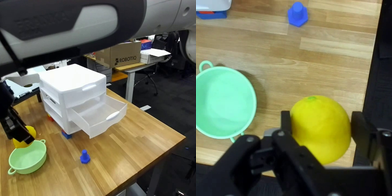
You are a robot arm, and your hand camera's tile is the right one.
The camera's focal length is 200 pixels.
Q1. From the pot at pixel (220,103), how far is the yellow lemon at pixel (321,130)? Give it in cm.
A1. 37.6 centimetres

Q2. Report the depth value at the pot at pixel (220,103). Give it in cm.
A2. 47.3 centimetres

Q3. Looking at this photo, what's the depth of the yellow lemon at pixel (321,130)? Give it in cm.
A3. 15.3 centimetres

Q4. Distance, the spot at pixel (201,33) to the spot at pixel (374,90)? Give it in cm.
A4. 102.9 centimetres

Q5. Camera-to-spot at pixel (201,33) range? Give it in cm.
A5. 47.0 centimetres

